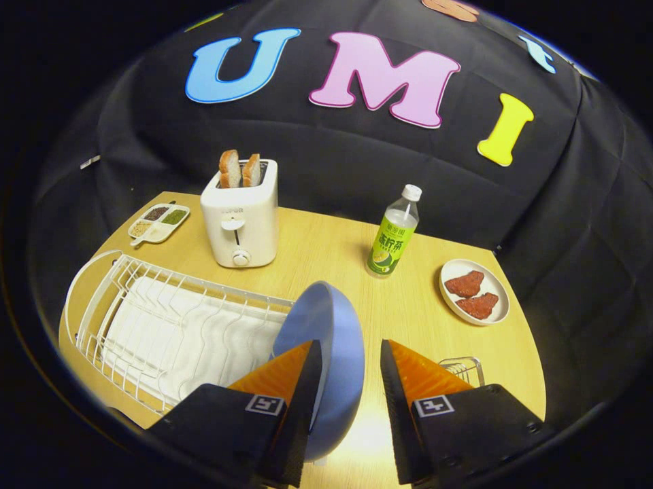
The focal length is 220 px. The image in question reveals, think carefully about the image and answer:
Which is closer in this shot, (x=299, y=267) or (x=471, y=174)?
(x=299, y=267)

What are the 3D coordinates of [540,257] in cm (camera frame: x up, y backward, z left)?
(-4.3, -54.2, -78.9)

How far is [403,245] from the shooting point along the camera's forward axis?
357 millimetres

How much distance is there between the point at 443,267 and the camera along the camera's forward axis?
42.3cm

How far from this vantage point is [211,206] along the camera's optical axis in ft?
0.927

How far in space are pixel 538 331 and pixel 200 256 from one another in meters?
1.103

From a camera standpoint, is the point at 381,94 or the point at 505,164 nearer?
the point at 381,94

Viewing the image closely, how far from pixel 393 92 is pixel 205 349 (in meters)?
0.666

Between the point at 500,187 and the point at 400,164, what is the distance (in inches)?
14.66

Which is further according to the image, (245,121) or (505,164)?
(505,164)

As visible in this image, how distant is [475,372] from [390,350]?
0.296 meters

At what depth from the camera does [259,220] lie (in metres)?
0.315

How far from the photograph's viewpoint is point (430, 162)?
1.656 ft

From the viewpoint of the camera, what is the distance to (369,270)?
16.50 inches

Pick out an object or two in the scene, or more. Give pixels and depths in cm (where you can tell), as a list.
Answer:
- blue plate (332, 339)
- white dish (473, 291): 39.3 cm
- rack (155, 326)

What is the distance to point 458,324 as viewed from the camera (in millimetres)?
335

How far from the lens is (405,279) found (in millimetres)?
424

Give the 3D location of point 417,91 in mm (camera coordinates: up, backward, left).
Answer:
(423, -370, -193)
